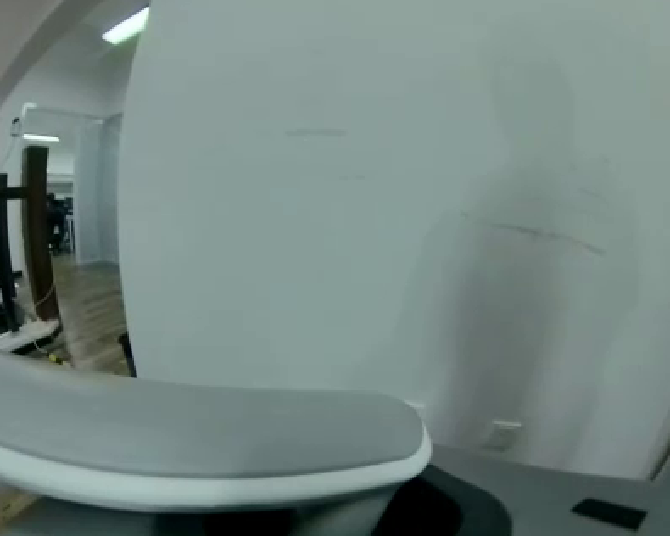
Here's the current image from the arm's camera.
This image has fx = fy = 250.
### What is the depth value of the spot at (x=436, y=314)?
The depth is 0.548 m.

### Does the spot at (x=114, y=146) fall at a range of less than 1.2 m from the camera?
nope

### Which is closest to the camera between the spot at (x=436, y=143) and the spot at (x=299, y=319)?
I'd say the spot at (x=436, y=143).

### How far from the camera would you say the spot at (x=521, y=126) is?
About 0.453 m.

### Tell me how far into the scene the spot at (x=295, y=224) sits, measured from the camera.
The camera is 0.597 m from the spot at (x=295, y=224).

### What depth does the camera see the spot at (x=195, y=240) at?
About 0.669 m.

